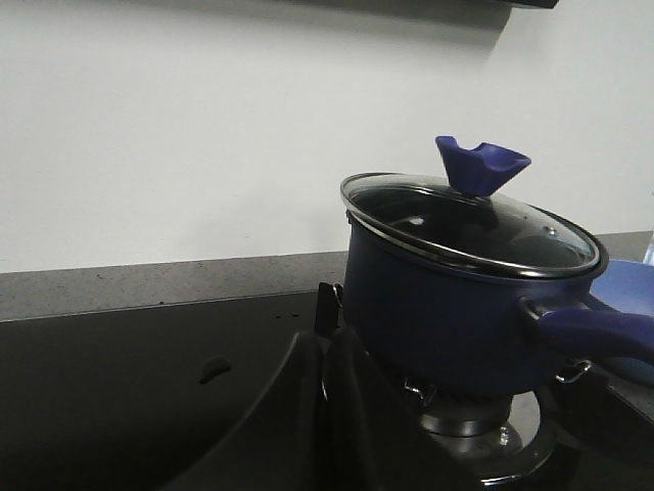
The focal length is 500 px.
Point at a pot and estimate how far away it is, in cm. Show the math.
Location: (466, 296)
Edges: (346, 267), (606, 265)
Apparent span = sqrt((606 - 346)**2 + (267 - 265)**2) = 260 px
Real span ~ 15.3 cm
Depth = focal length * real span / apparent span = 500 * 15.3 / 260 = 29.4 cm
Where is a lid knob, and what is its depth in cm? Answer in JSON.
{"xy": [477, 171], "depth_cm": 30.7}
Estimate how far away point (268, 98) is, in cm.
52.3
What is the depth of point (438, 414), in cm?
33.9
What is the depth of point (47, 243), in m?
0.495
